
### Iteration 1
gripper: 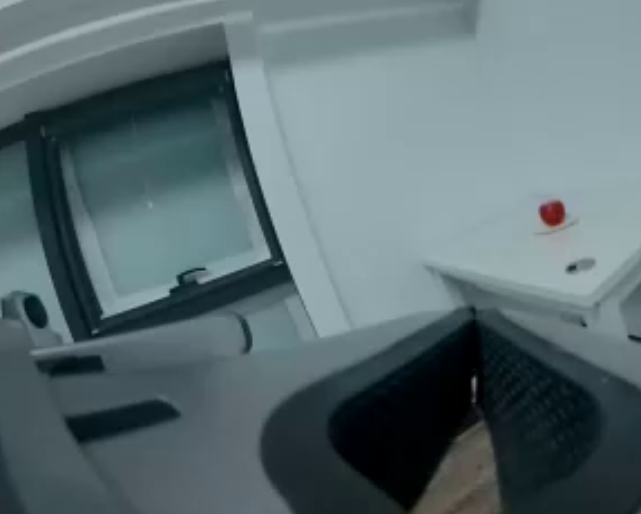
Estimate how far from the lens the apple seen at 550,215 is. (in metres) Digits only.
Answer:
0.79
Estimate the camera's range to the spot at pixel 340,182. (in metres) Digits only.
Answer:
1.21
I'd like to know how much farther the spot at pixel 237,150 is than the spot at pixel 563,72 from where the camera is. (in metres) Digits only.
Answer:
0.62

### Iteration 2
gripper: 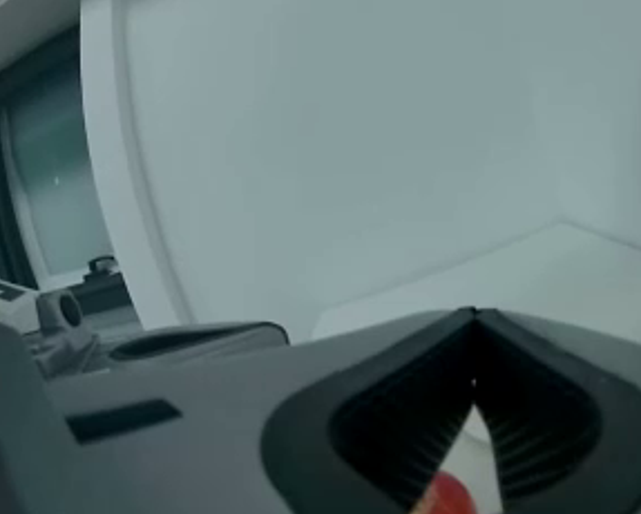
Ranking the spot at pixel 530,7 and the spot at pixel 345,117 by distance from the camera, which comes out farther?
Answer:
spot at pixel 345,117
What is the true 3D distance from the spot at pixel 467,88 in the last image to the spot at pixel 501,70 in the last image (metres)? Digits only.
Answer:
0.10
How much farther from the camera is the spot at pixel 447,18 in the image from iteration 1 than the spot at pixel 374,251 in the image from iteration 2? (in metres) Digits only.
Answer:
0.40
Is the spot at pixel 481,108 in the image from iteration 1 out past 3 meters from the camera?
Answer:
No.
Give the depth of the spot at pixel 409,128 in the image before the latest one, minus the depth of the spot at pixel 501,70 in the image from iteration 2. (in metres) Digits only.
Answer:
0.61
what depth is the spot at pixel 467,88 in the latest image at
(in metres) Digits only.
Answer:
0.63
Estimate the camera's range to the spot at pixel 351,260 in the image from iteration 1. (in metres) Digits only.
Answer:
1.23
